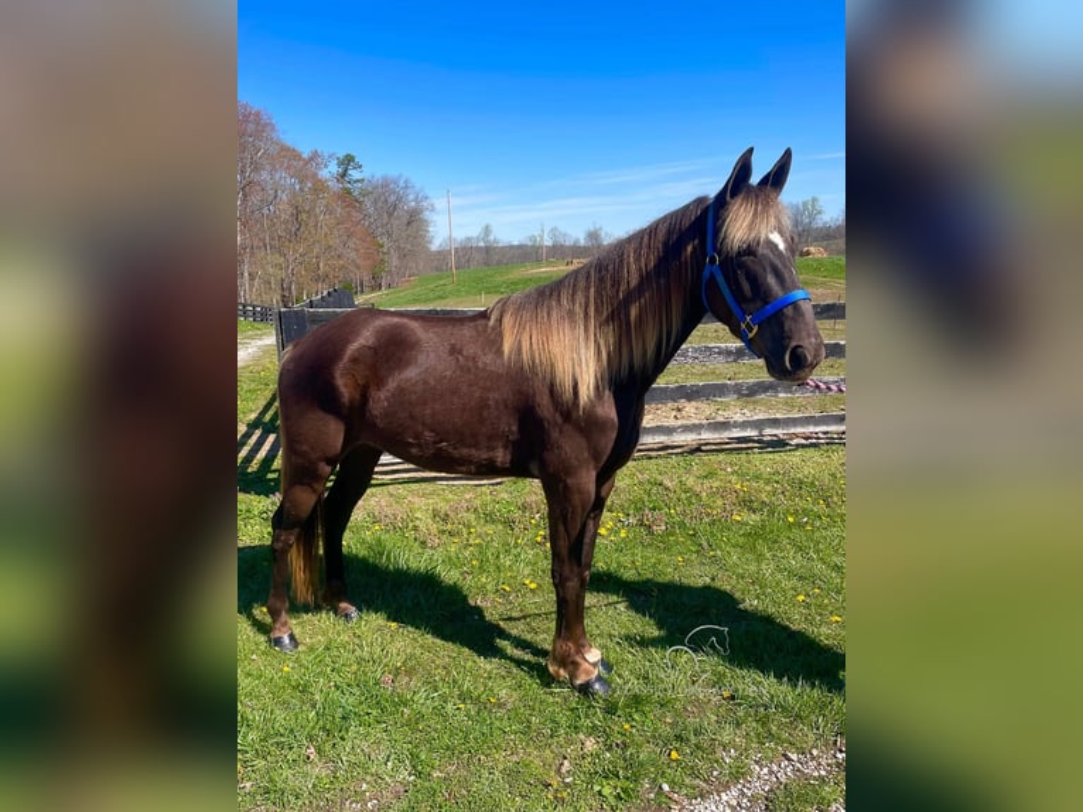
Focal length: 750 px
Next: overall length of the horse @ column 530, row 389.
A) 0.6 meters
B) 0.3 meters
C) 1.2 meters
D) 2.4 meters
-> D)
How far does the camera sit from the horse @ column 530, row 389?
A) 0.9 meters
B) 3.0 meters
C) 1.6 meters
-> B)
